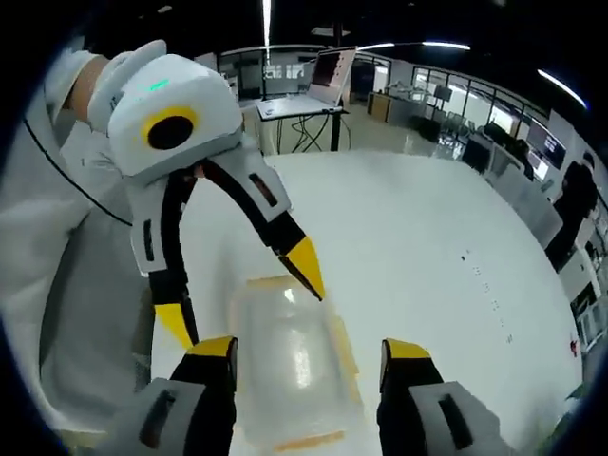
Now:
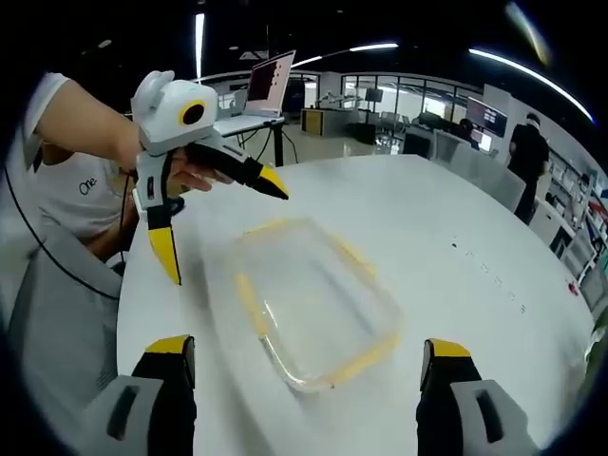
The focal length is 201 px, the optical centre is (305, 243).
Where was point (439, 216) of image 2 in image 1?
[461, 228]
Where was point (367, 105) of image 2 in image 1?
[435, 102]
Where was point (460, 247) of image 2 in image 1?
[468, 261]
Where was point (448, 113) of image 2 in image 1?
[514, 129]
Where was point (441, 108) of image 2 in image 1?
[508, 122]
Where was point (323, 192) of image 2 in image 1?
[363, 182]
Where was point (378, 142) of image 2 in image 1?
[441, 141]
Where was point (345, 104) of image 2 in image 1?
[413, 96]
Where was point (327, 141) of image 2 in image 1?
[390, 128]
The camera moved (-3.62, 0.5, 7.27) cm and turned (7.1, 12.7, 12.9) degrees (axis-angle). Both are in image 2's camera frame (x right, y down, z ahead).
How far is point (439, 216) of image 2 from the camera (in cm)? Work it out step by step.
Same point in image 1: (461, 228)
Lens distortion: too large to triangulate
Depth ≈ 40.1 cm
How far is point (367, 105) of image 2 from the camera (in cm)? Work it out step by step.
Same point in image 1: (435, 102)
Lens distortion: too large to triangulate
Depth ≈ 441.5 cm
